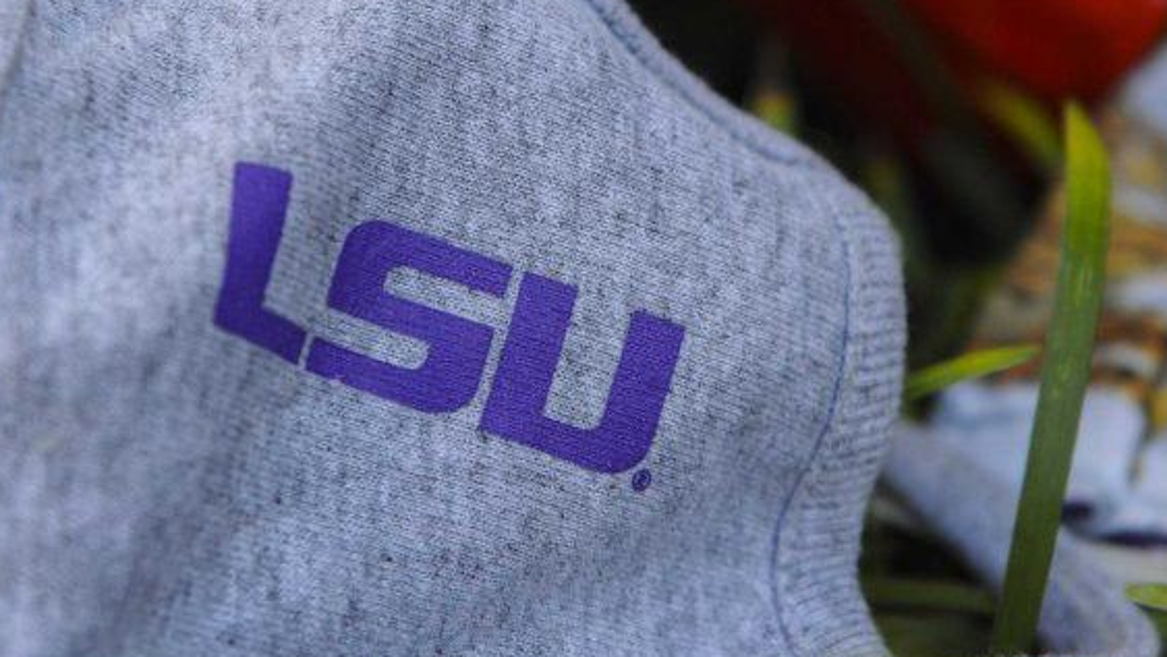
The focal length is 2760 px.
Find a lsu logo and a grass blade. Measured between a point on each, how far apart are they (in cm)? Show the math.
Lsu logo: at (446, 332), depth ≈ 30.2 cm
Grass blade: at (1060, 384), depth ≈ 32.4 cm
Offset across the image ≈ 7.2 cm
Depth offset = 32.4 − 30.2 = 2.2 cm
Straight-line distance = √(offset across the image² + depth offset²) = √(7.2² + 2.2²) = 7.5 cm
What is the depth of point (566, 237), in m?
0.309
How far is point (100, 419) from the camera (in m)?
0.278
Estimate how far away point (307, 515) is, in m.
0.294
